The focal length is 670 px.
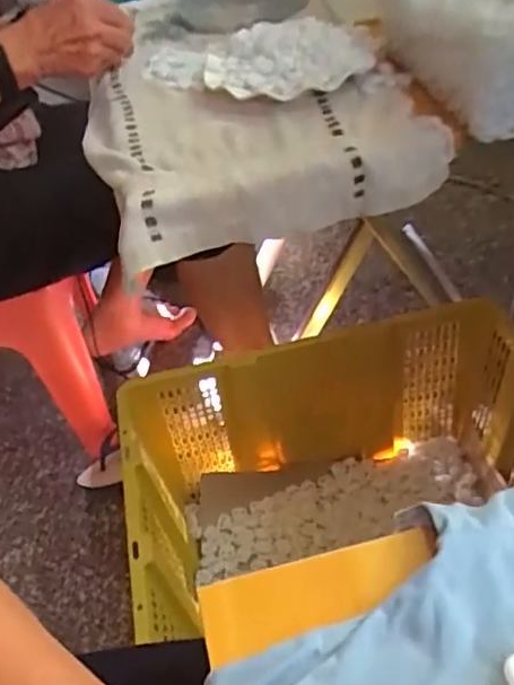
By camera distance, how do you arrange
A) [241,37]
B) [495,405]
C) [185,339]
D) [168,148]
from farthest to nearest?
[185,339], [495,405], [241,37], [168,148]

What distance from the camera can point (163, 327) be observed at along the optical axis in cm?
117.6

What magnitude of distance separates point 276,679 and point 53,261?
84.5 cm

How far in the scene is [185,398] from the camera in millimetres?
826

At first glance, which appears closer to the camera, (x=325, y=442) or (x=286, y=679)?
(x=286, y=679)

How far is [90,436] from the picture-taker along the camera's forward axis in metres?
1.019

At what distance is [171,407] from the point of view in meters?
0.837

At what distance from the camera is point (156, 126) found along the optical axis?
28.87 inches

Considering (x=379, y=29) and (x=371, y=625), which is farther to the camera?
(x=379, y=29)

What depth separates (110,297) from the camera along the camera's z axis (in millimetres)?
1096

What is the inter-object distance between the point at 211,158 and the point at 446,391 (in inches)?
17.52

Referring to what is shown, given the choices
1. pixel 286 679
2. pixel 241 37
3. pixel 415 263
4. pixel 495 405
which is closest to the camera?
pixel 286 679

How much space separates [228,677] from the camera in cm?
26.4

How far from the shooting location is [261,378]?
0.931 metres

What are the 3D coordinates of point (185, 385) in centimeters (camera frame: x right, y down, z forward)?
(-8.6, 5.2, 81.0)

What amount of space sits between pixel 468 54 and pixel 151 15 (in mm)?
544

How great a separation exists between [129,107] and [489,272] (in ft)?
2.462

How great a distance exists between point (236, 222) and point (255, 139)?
0.326 feet

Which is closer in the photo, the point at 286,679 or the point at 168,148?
the point at 286,679

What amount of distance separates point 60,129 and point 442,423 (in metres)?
0.654

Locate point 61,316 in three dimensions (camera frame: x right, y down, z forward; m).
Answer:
(-0.267, -0.035, 0.911)

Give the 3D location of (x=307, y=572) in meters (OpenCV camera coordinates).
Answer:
(0.023, 0.103, 0.300)

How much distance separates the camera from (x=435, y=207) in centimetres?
131.9
